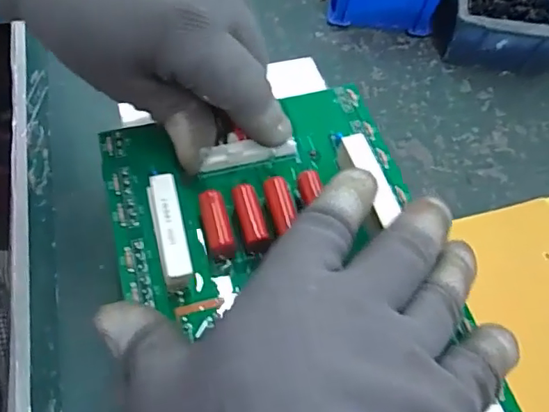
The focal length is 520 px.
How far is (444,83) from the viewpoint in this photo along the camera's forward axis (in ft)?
1.50

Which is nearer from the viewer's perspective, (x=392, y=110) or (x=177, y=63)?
(x=177, y=63)

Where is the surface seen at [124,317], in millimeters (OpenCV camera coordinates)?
(-59, 44, 199)

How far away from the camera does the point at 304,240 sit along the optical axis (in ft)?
0.62

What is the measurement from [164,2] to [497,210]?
30.3cm

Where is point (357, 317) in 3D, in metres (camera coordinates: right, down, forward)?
(0.024, 0.033, 0.164)

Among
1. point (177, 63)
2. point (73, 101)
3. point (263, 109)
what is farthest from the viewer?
point (73, 101)

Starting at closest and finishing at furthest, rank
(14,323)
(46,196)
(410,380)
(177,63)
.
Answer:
(410,380)
(177,63)
(14,323)
(46,196)

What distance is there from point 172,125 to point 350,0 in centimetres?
29.3

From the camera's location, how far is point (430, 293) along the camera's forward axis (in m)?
0.20

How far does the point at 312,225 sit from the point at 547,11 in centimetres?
38.2

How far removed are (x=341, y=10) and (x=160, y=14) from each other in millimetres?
322

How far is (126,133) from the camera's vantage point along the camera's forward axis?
255mm

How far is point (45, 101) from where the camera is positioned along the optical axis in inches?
15.77

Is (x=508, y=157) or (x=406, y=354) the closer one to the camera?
(x=406, y=354)

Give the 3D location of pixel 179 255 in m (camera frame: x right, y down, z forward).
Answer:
(-0.039, 0.020, 0.208)

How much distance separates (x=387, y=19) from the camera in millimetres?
470

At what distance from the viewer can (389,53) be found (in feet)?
1.53

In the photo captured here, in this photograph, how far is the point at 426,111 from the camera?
43.8 centimetres

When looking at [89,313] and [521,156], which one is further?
[521,156]

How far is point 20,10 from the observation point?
0.618 feet

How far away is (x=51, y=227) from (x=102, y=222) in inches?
1.43
